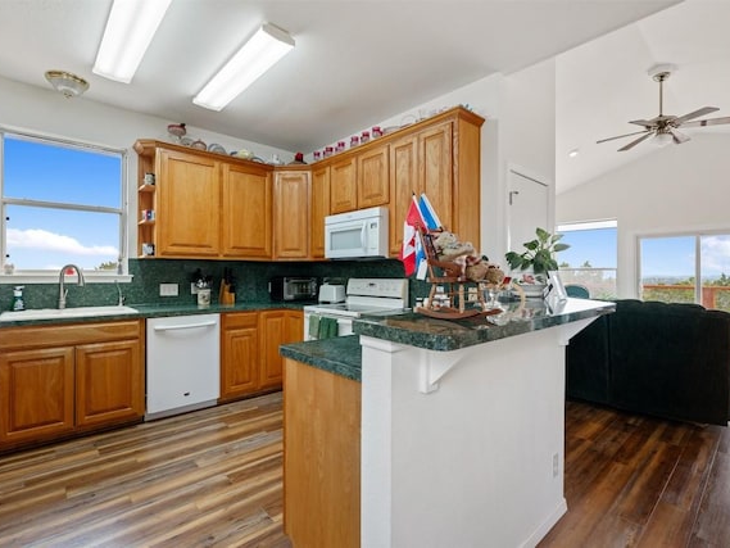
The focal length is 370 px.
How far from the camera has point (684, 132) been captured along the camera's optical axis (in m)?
6.15

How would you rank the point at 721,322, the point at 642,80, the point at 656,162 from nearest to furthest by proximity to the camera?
1. the point at 721,322
2. the point at 642,80
3. the point at 656,162

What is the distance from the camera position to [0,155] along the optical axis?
2.70m

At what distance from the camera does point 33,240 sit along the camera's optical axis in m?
2.87

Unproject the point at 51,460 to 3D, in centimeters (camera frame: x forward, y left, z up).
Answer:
(228, 203, -120)

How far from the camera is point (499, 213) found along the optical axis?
9.15 feet

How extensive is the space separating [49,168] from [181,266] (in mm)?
1302

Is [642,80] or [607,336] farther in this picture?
[642,80]

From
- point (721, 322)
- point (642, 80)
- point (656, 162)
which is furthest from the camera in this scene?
point (656, 162)

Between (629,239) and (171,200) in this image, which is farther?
(629,239)

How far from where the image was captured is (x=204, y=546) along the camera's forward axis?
158cm

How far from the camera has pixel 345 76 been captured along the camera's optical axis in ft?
9.07

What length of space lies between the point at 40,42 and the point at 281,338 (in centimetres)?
280

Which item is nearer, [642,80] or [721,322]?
[721,322]

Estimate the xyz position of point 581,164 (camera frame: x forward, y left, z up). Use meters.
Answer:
(6.59, -3.78, 1.91)

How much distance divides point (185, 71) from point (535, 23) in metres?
2.34

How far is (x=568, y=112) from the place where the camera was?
178 inches

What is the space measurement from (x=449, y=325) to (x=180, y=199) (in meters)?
2.97

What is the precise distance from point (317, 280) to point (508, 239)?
2.27 m

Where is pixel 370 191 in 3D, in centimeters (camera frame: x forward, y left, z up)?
(329, -4, 74)

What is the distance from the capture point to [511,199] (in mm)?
2881

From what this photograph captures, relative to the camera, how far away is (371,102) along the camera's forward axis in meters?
3.20

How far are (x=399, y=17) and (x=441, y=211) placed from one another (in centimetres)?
123
